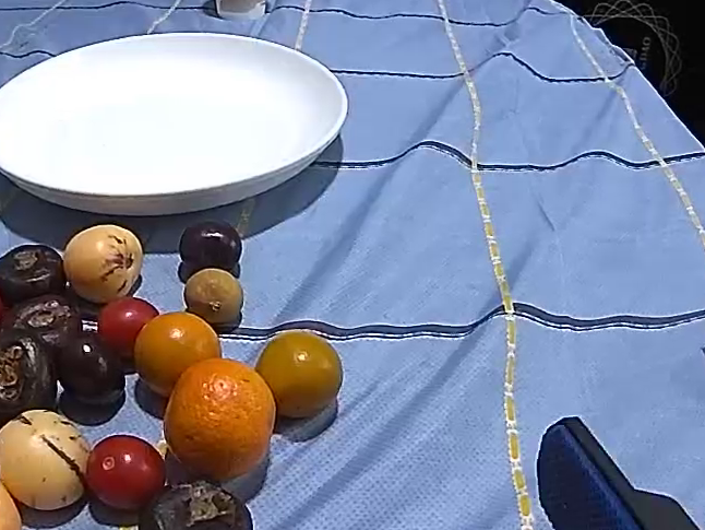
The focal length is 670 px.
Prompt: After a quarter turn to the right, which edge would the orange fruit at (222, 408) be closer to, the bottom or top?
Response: top

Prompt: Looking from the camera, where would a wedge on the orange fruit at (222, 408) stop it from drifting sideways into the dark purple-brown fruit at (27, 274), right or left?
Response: left

